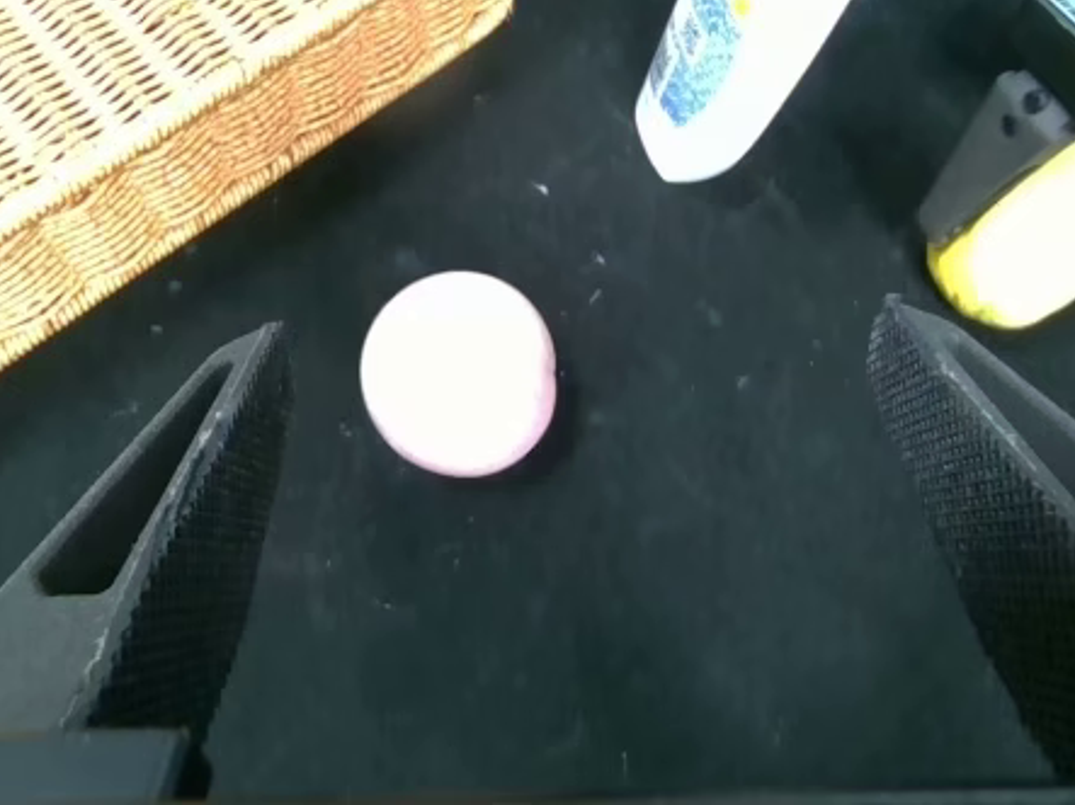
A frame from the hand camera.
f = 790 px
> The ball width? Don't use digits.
six centimetres
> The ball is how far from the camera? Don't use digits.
twenty-five centimetres
